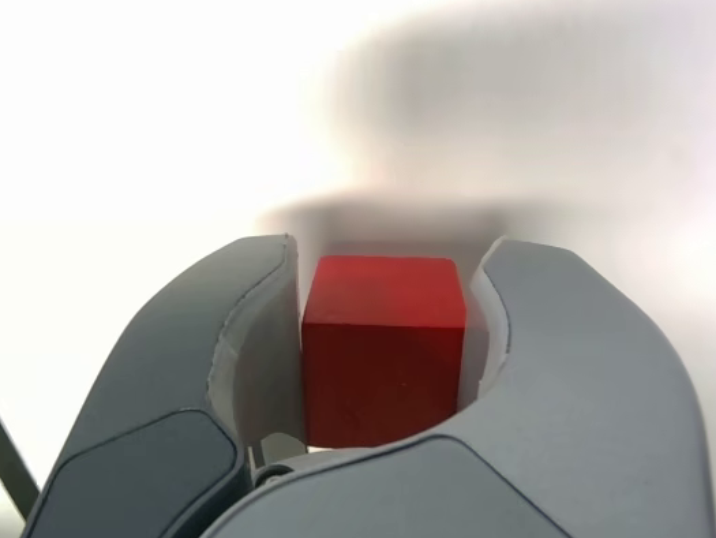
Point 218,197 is 0 mm above the table.
